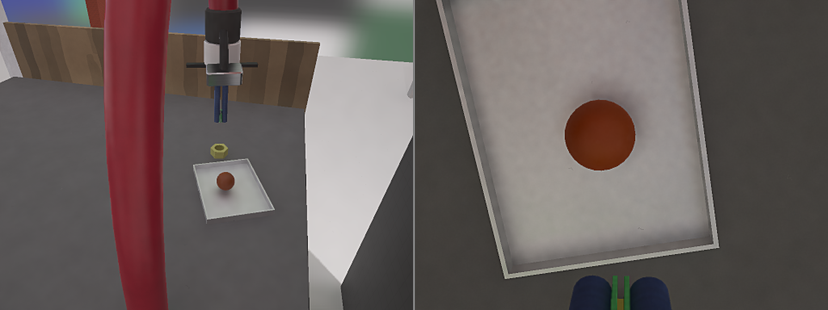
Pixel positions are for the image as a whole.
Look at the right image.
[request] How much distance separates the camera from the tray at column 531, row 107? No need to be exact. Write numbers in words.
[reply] Two hundred fifty-seven millimetres.
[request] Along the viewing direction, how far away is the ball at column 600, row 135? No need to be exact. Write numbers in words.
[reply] Two hundred twenty millimetres.
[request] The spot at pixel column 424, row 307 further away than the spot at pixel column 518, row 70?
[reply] Yes.
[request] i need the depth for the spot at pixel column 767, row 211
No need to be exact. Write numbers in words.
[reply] Two hundred seventy-two millimetres.
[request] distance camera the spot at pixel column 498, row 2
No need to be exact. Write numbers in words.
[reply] Two hundred forty-five millimetres.
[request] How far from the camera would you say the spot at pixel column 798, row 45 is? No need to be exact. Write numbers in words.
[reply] Two hundred fifty-one millimetres.
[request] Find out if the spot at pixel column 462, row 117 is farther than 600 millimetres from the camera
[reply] No.
